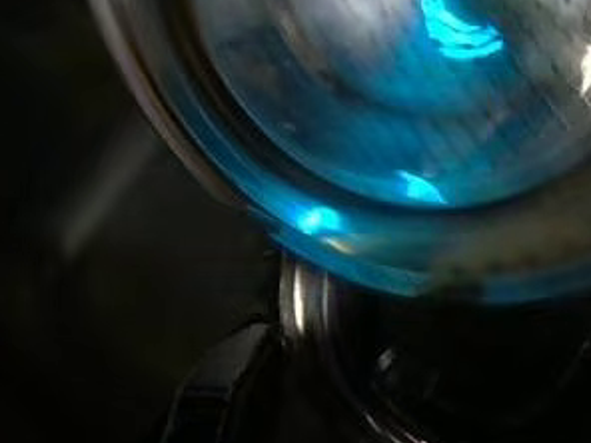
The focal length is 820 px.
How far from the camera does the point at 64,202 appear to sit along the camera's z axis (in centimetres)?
42.9

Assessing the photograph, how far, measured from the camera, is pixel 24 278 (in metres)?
0.40

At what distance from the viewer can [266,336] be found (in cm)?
10.0

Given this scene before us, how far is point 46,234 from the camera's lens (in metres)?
0.42

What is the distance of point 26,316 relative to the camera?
0.39 m

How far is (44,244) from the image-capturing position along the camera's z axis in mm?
416

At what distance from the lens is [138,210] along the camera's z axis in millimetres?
436

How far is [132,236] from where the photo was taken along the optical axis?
428mm
